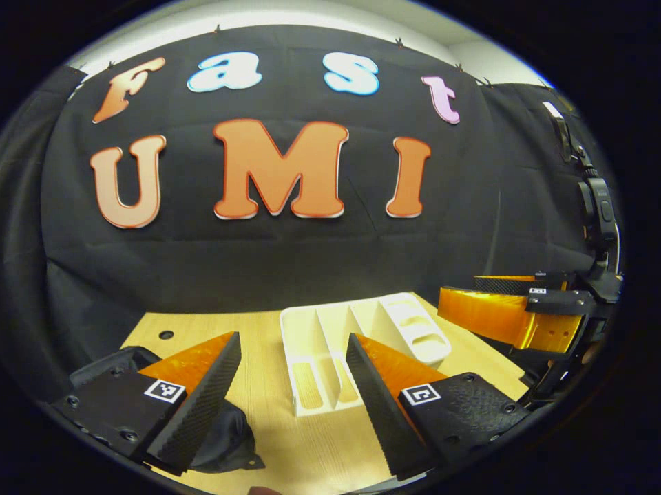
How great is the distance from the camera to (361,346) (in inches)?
5.06

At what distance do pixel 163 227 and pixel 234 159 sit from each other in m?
0.29

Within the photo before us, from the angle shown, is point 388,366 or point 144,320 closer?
point 388,366

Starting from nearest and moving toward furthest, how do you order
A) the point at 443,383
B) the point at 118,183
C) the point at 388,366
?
1. the point at 443,383
2. the point at 388,366
3. the point at 118,183

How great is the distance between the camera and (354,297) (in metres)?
0.78

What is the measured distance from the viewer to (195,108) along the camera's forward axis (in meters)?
0.37

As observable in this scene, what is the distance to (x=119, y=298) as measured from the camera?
496mm

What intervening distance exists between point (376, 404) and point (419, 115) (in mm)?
775

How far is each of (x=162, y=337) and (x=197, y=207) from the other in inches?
18.03

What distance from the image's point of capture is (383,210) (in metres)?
0.66

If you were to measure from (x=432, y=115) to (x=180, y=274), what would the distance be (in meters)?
1.00

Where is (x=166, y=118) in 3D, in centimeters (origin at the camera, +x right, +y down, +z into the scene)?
(-39.5, -39.1, 35.4)

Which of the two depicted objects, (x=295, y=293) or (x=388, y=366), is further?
(x=295, y=293)

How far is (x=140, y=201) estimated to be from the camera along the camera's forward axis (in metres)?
0.42

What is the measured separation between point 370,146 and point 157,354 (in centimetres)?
90.1

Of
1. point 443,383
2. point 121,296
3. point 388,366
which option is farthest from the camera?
point 121,296

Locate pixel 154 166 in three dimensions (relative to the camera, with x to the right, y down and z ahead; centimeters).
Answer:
(-44.0, -24.8, 39.8)

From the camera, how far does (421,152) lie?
59.2 cm

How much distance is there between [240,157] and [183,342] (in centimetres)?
60.4

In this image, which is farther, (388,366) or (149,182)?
(149,182)

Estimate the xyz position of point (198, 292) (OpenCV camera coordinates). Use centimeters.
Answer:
(-40.9, 16.3, 59.0)

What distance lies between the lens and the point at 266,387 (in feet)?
1.24

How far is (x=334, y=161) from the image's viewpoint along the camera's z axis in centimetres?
56.0
